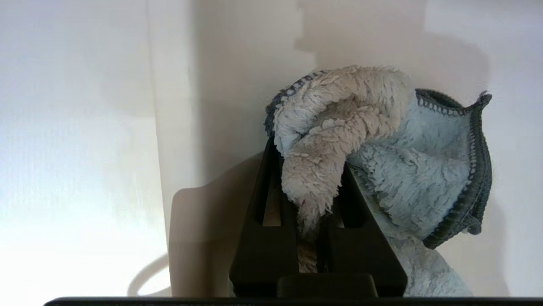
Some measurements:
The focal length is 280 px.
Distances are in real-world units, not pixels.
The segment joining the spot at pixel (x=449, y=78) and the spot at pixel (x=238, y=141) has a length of 12 centimetres.
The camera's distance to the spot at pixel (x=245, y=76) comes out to 14 centimetres.
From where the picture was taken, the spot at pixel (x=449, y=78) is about 14 centimetres away.
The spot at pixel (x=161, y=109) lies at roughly 15 centimetres from the camera.
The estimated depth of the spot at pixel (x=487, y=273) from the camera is 15 centimetres.
